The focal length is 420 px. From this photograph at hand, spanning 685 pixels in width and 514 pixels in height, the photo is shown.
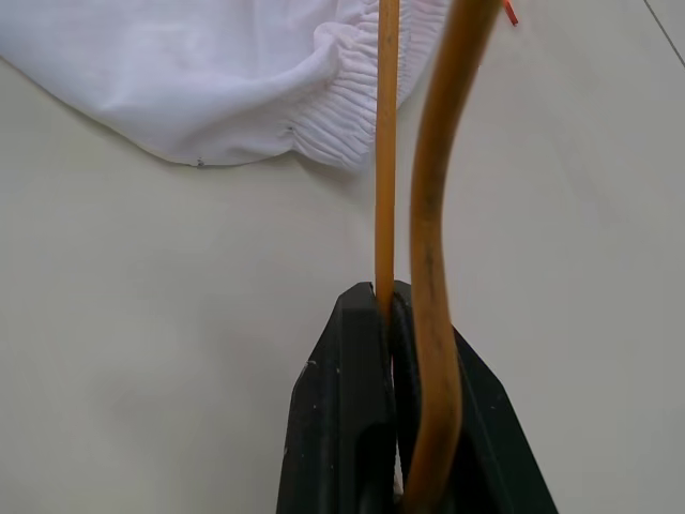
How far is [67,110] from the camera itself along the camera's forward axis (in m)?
0.132

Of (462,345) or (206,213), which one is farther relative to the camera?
(206,213)

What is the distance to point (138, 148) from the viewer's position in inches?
5.40

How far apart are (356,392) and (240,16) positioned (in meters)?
0.141

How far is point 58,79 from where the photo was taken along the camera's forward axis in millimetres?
127

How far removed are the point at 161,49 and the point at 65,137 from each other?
4.1cm

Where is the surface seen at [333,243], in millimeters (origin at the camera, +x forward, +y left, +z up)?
(152, 2, 4)

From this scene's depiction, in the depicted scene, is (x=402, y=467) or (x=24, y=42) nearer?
(x=402, y=467)

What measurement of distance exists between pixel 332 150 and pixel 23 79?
0.099 meters

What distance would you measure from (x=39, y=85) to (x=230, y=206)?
0.069 metres

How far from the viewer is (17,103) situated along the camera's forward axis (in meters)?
0.129

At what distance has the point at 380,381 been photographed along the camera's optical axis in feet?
0.207

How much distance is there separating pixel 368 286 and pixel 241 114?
0.080 m

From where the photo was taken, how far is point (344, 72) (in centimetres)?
14.3

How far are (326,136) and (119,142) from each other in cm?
6.8

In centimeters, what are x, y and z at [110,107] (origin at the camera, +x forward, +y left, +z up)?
(12.7, 6.9, 4.5)

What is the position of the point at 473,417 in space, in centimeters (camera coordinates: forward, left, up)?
(6.1, -2.0, -2.4)

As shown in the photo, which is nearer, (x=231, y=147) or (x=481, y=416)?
(x=481, y=416)

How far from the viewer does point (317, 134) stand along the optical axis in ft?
0.474

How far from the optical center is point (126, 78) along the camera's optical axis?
5.11 inches

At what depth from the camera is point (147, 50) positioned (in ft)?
0.442
